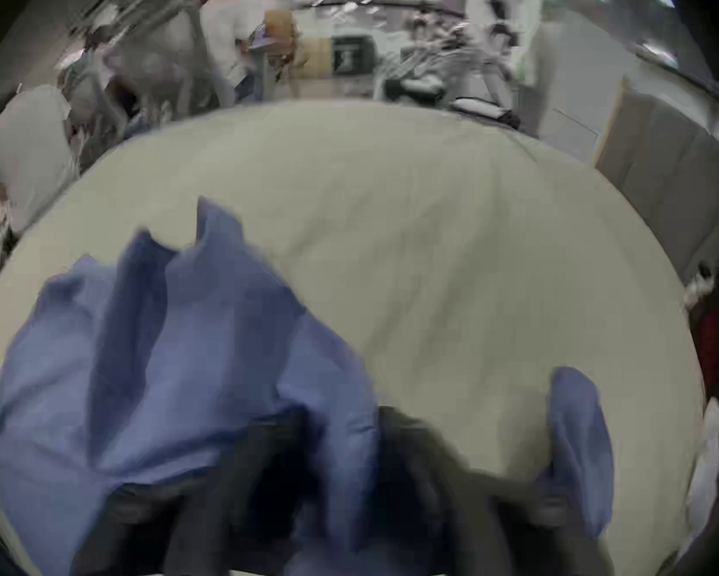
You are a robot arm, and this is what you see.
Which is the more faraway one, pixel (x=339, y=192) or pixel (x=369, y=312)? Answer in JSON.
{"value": "pixel (x=339, y=192)"}

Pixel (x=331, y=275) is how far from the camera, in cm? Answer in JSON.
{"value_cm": 15.0}

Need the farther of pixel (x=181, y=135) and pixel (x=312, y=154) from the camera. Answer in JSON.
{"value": "pixel (x=181, y=135)"}

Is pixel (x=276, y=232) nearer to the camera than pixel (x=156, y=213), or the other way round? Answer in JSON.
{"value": "pixel (x=276, y=232)"}

